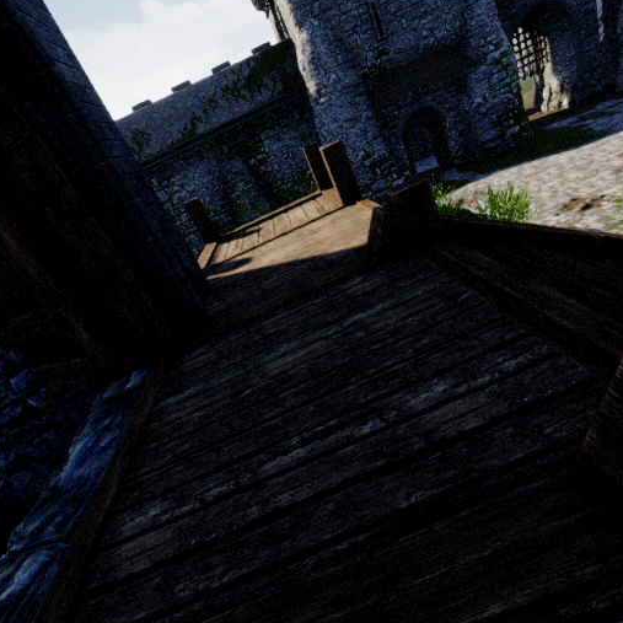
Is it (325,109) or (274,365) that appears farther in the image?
(325,109)

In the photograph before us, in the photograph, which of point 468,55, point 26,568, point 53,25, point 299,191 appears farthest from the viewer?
point 299,191

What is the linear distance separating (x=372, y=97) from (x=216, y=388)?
23.7 metres

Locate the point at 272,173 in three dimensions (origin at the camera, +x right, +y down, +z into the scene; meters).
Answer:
(-2.57, -9.09, 26.38)

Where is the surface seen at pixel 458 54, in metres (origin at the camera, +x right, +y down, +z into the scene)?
(8.12, -14.05, 21.66)

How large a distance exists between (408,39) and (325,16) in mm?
4704

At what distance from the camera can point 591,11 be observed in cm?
2503

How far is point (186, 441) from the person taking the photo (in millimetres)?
2524

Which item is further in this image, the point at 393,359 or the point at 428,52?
the point at 428,52

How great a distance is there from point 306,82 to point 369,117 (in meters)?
3.95

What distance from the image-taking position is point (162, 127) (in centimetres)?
2421

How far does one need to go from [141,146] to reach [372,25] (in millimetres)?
14959

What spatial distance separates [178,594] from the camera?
159cm

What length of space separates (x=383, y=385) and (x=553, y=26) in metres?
35.2

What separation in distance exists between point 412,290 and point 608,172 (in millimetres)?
15016

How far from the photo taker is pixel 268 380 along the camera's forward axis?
276 centimetres

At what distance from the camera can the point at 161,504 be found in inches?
82.9

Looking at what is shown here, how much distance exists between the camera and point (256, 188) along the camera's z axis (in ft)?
84.4

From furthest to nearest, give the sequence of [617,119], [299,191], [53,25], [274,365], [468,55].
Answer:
[299,191] > [468,55] > [617,119] > [53,25] > [274,365]

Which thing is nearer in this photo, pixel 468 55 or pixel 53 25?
pixel 53 25

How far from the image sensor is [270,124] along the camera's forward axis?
2511cm

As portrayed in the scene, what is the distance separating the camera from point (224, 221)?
27.2 meters

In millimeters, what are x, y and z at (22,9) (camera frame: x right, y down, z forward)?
(-2590, -2709, 3653)
